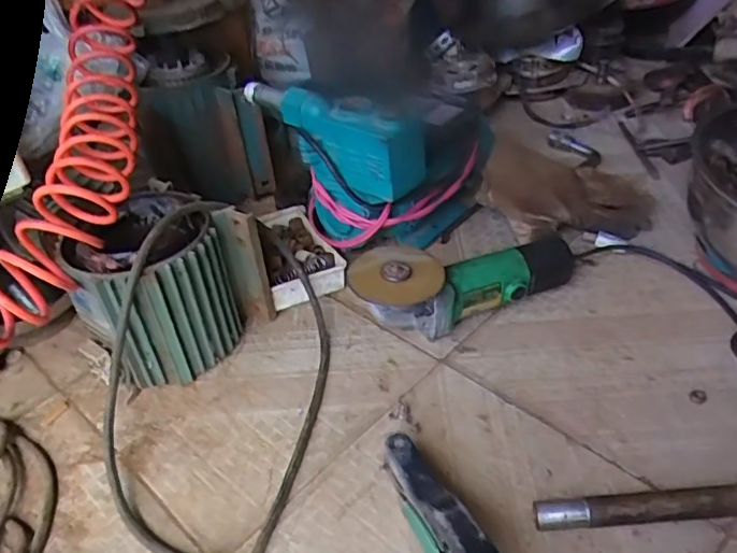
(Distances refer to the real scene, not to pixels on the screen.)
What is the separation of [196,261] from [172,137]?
324 millimetres

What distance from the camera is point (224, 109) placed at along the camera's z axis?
866 millimetres

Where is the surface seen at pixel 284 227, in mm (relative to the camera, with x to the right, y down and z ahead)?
(-118, -68, 854)

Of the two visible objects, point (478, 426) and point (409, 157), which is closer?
point (478, 426)

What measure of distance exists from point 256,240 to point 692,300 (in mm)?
517

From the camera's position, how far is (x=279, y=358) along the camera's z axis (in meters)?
0.698

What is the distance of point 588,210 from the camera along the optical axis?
0.851 m

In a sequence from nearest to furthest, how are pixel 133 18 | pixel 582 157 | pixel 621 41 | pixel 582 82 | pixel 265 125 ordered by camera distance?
1. pixel 133 18
2. pixel 265 125
3. pixel 582 157
4. pixel 582 82
5. pixel 621 41

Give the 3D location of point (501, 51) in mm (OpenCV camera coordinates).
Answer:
(275, -467, 1266)

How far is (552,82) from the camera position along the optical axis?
4.216 feet

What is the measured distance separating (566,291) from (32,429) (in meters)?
0.628

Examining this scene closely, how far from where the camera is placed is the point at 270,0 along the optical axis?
1074 mm

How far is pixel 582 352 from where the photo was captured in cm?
67.3

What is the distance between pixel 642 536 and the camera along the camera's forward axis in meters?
0.510

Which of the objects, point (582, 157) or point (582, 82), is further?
point (582, 82)

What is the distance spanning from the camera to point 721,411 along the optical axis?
0.599 m

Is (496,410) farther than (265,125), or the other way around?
(265,125)

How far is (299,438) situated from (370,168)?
0.291m

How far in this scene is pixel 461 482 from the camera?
55.8 centimetres

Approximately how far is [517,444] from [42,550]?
43.9cm

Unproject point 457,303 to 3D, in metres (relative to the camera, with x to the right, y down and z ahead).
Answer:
(0.097, 0.030, 0.669)

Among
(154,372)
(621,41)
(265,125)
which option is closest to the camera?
(154,372)

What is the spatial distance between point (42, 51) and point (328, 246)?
449mm
